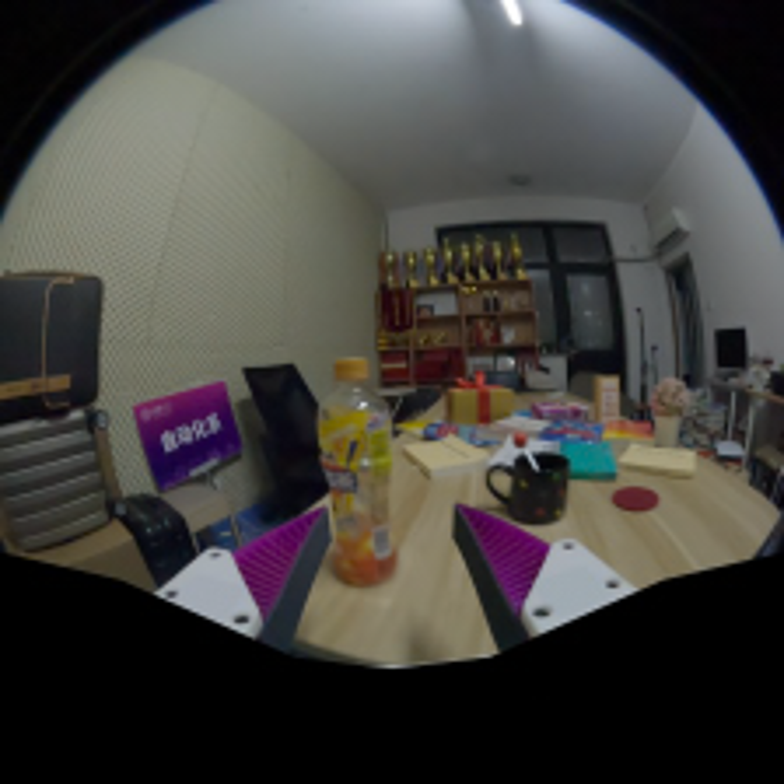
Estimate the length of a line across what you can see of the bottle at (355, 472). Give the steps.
Actual size ≈ 5.5 cm
Edges: (328, 474), (391, 470)
Apparent size = √((391 − 328)² + (474 − 470)²) = 63 px
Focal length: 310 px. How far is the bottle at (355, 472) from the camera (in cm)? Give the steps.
Distance from the camera = focal length × actual size / apparent size = 310 × 5.5 / 63 = 27.1 cm
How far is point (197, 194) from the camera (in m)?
1.131
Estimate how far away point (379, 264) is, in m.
3.484
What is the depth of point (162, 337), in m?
1.119
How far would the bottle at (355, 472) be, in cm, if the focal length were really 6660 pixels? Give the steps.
Distance from the camera = focal length × actual size / apparent size = 6660 × 5.5 / 63 = 581.4 cm
